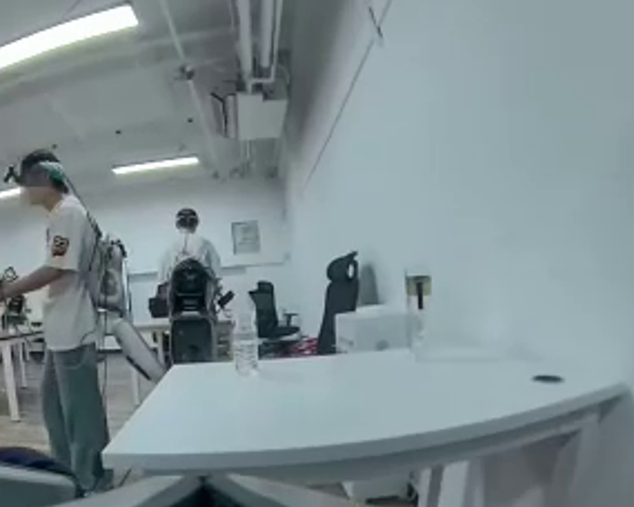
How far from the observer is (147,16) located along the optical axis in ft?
8.34

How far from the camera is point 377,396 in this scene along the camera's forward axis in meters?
0.58

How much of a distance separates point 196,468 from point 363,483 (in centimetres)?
127.9

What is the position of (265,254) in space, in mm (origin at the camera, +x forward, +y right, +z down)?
(5149, -765, 8)

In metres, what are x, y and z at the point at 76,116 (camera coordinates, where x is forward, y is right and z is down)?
(3.409, -2.833, -1.860)

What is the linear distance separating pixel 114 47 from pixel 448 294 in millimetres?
3438

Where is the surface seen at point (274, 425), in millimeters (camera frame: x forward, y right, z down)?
(447, -50, 248)

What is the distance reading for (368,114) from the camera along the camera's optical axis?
1.87 metres

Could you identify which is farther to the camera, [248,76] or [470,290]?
[248,76]

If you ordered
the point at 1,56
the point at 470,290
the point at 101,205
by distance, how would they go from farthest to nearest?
1. the point at 101,205
2. the point at 1,56
3. the point at 470,290

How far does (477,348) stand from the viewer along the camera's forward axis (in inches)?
39.74

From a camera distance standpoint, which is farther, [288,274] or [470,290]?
[288,274]

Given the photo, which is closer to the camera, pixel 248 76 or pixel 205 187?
pixel 248 76

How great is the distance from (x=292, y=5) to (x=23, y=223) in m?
5.13

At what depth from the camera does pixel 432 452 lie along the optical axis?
1.403 feet

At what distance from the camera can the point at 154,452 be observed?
1.074 feet

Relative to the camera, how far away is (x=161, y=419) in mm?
443

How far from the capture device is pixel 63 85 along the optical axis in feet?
8.84

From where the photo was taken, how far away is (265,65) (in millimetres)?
2591

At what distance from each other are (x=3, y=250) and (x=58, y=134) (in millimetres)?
2452

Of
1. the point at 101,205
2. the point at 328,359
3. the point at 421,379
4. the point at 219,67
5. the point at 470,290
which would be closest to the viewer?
the point at 421,379

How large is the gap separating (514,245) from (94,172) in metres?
5.60

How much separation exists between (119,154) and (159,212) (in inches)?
43.44
